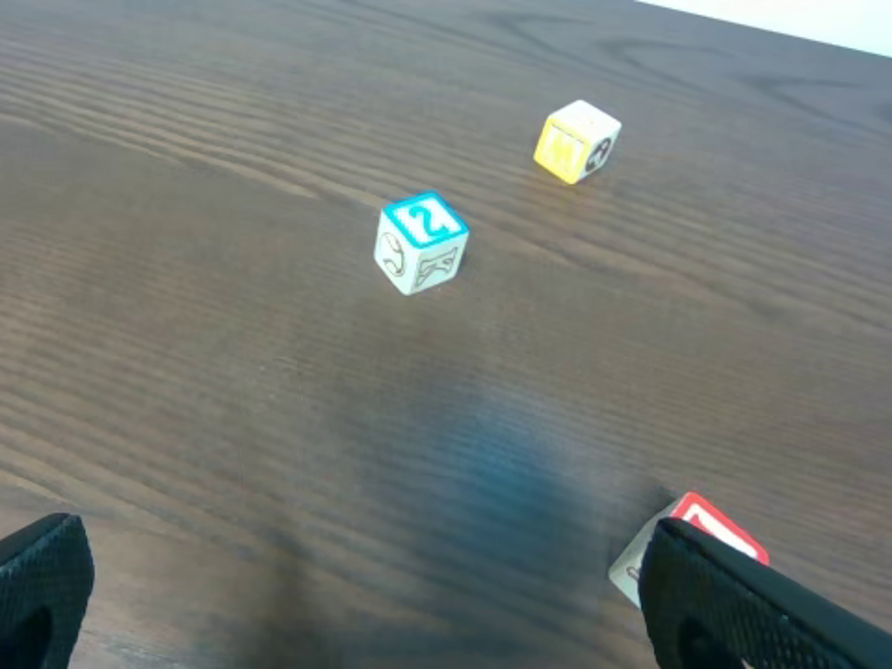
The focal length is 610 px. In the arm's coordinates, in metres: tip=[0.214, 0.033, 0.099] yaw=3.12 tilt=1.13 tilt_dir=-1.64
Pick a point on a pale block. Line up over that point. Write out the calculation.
Pale block: at (420, 225)
Going straight down, the gripper lands: below the picture
Error right in the picture ≈ 0.034 m
Error up in the picture ≈ 0.166 m
Picture right, in the arm's axes = (cos(yaw), sin(yaw)) = (cos(3.12), sin(3.12)) = (-1.000, 0.022)
Picture up, in the arm's axes = (-sin(yaw), cos(yaw)) = (-0.022, -1.000)
Move = error right * picture right + error up * picture up = 0.034 * (-1.000, 0.022) + 0.166 * (-0.022, -1.000) = (-0.038, -0.165) m
Target = tip + move = (0.214, 0.033) + (-0.038, -0.165) = (0.176, -0.132) m
Length of the move = sqrt((-0.038)^2 + (-0.165)^2) = 0.169 m
Lined up to begin with (within 0.02 m)? 0.169 >= 0.02, so no
